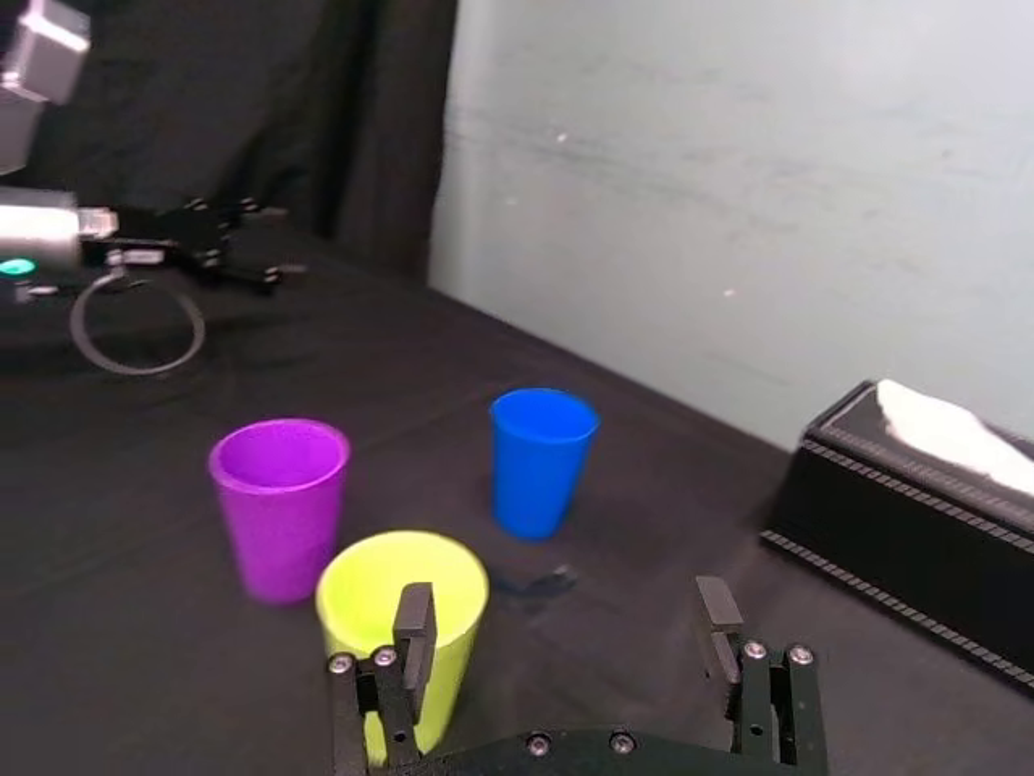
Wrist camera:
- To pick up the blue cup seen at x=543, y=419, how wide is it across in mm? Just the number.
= 54
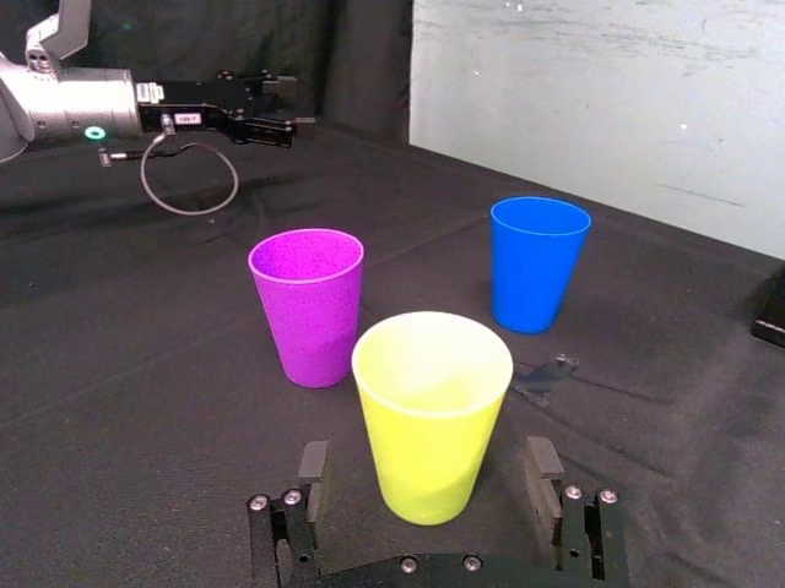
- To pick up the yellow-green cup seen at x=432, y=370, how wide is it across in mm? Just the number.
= 53
